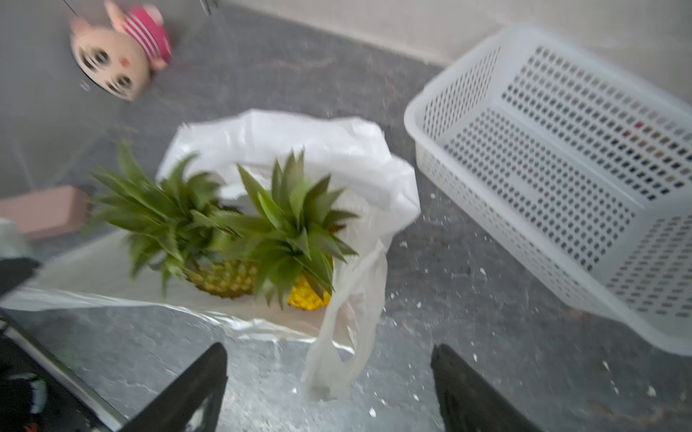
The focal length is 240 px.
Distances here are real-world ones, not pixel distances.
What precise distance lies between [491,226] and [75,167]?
0.704 meters

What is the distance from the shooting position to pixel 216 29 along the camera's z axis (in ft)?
1.824

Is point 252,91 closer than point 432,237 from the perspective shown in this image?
No

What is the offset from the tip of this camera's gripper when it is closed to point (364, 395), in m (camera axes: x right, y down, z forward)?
(0.037, 0.153, 0.200)

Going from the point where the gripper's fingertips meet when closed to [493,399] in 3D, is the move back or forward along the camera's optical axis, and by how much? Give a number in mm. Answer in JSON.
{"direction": "back", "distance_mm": 30}

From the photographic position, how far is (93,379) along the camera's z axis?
32.1cm

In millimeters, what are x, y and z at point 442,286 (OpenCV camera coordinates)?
(150, 90, 333)

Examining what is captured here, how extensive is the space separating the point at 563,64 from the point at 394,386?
466mm

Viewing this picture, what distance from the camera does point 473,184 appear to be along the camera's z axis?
10.76 inches

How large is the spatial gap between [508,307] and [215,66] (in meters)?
0.661

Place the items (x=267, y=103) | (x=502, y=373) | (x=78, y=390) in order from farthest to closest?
1. (x=267, y=103)
2. (x=78, y=390)
3. (x=502, y=373)

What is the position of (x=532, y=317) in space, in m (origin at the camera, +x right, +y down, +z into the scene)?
(0.259, 0.122, 0.313)

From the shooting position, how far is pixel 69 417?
0.987 ft

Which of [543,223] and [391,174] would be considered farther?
[543,223]

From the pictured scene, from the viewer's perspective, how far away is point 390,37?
0.499m

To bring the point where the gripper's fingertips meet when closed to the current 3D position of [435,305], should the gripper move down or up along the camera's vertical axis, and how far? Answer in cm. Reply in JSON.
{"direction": "down", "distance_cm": 6.1}

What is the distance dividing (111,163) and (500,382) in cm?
68.9

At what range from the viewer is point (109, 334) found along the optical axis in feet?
1.116

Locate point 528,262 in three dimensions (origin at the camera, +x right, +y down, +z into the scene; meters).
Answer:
(0.244, 0.054, 0.302)

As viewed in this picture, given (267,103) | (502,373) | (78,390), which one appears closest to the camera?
(502,373)

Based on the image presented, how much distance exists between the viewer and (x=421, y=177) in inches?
15.33

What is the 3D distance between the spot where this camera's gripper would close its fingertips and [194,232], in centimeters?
16.7

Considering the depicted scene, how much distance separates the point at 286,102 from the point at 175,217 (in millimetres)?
342

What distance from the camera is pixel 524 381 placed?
0.291 m

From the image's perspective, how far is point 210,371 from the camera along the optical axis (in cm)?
8.2

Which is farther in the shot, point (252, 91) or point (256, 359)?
point (252, 91)

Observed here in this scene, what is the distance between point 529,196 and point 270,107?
45.9 cm
